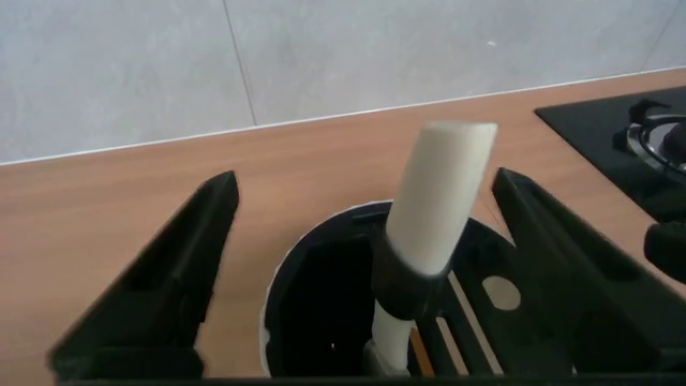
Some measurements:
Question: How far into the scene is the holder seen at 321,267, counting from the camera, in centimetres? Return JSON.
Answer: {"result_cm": 19.0}

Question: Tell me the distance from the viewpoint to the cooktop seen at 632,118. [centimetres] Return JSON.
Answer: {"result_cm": 64.7}

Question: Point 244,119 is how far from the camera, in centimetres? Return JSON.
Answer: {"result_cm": 66.7}

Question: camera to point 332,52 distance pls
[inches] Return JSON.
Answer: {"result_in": 24.0}

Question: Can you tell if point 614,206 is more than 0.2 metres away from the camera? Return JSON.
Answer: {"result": true}

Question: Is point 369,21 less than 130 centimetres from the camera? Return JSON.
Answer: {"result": true}

